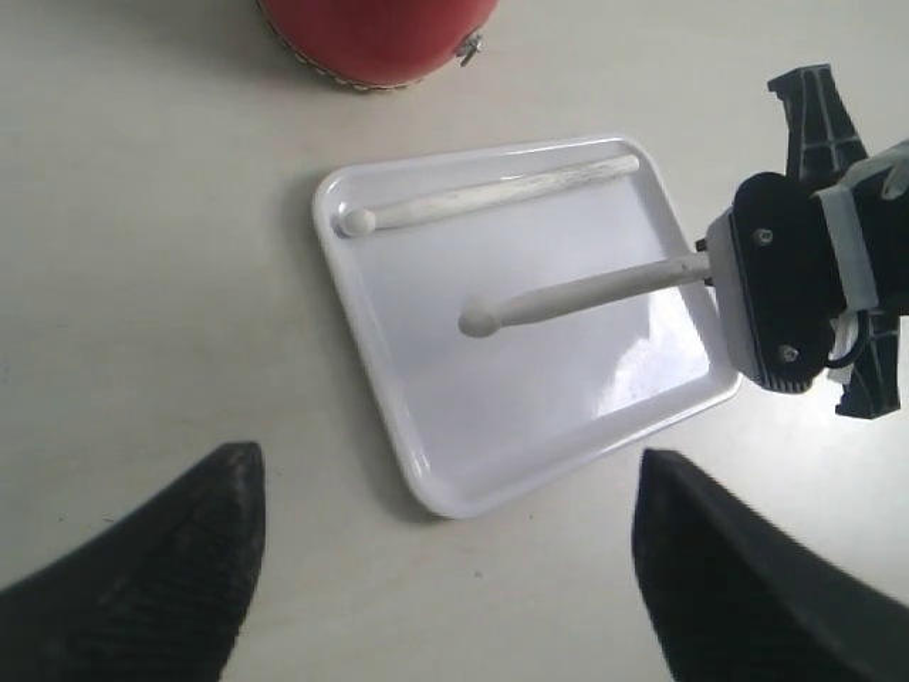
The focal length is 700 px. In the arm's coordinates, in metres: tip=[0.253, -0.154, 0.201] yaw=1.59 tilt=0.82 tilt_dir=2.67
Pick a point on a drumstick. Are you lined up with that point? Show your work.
Drumstick: pixel (452, 202)
Where the gripper would land if lowered vertically: (229, 536)
Gap right in the image: about 0.105 m
Gap up in the image: about 0.186 m
Image right, in the arm's axes = (cos(yaw), sin(yaw)) = (cos(1.59), sin(1.59)) = (-0.019, 1.000)
Image up, in the arm's axes = (-sin(yaw), cos(yaw)) = (-1.000, -0.019)
Move = gap right * image right + gap up * image up = 0.105 * (-0.019, 1.000) + 0.186 * (-1.000, -0.019) = (-0.188, 0.101) m
Goal = tip + move = (0.253, -0.154) + (-0.188, 0.101) = (0.065, -0.053) m
Distance to move = sqrt((-0.188)^2 + 0.101^2) = 0.213 m
Lined up (within 0.02 m)? 0.213 >= 0.02, so no
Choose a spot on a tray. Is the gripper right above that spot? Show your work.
Tray: pixel (497, 415)
Where the gripper would land if lowered vertically: (229, 536)
Gap right in the image: about 0.135 m
Gap up in the image: about 0.064 m
Image right, in the arm's axes = (cos(yaw), sin(yaw)) = (cos(1.59), sin(1.59)) = (-0.019, 1.000)
Image up, in the arm's axes = (-sin(yaw), cos(yaw)) = (-1.000, -0.019)
Move = gap right * image right + gap up * image up = 0.135 * (-0.019, 1.000) + 0.064 * (-1.000, -0.019) = (-0.067, 0.134) m
Goal = tip + move = (0.253, -0.154) + (-0.067, 0.134) = (0.186, -0.020) m
Distance to move = sqrt((-0.067)^2 + 0.134^2) = 0.150 m
Lined up (within 0.02 m)? 0.150 >= 0.02, so no
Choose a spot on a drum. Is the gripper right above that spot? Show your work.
Drum: pixel (371, 43)
Where the gripper would land if lowered vertically: (229, 536)
Gap right in the image: about 0.038 m
Gap up in the image: about 0.241 m
Image right, in the arm's axes = (cos(yaw), sin(yaw)) = (cos(1.59), sin(1.59)) = (-0.019, 1.000)
Image up, in the arm's axes = (-sin(yaw), cos(yaw)) = (-1.000, -0.019)
Move = gap right * image right + gap up * image up = 0.038 * (-0.019, 1.000) + 0.241 * (-1.000, -0.019) = (-0.242, 0.033) m
Goal = tip + move = (0.253, -0.154) + (-0.242, 0.033) = (0.011, -0.121) m
Distance to move = sqrt((-0.242)^2 + 0.033^2) = 0.244 m
Lined up (within 0.02 m)? 0.244 >= 0.02, so no
